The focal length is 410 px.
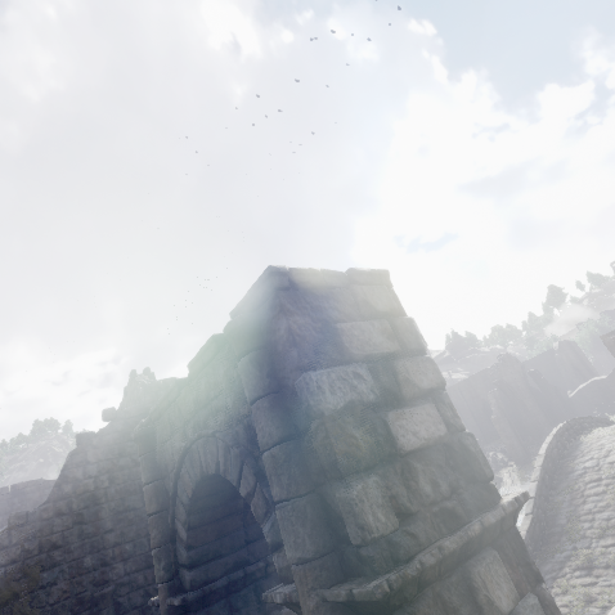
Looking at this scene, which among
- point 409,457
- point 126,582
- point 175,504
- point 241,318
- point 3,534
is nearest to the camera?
point 409,457

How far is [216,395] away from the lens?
7.28m

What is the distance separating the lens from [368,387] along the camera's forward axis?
5.63 metres

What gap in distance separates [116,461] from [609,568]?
1445cm

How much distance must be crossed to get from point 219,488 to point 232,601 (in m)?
2.22

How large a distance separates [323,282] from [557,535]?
13.4 meters

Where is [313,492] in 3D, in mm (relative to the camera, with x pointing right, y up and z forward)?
(45, -2246, 5263)

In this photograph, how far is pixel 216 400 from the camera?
7.29 metres

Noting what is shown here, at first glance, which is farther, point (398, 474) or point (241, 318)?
point (241, 318)

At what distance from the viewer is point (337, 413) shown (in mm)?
5167

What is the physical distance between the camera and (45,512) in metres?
12.4

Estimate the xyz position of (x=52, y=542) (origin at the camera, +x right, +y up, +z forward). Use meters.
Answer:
(-7.44, -6.80, 12.13)

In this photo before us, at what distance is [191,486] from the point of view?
8224mm

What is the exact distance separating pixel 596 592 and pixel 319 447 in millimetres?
10998

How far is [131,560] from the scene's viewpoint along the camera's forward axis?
1286cm

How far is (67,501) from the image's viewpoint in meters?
12.7

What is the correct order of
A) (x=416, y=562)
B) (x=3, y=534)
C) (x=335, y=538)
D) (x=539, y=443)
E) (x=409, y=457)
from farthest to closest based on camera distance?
(x=539, y=443) → (x=3, y=534) → (x=409, y=457) → (x=335, y=538) → (x=416, y=562)

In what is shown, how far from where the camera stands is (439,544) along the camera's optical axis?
4867mm

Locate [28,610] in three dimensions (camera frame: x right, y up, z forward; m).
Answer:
(-7.41, -8.01, 11.21)

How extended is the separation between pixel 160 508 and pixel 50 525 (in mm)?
5609

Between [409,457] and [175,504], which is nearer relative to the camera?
[409,457]

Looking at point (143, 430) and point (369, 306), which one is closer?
point (369, 306)

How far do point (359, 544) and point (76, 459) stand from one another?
12.0 metres
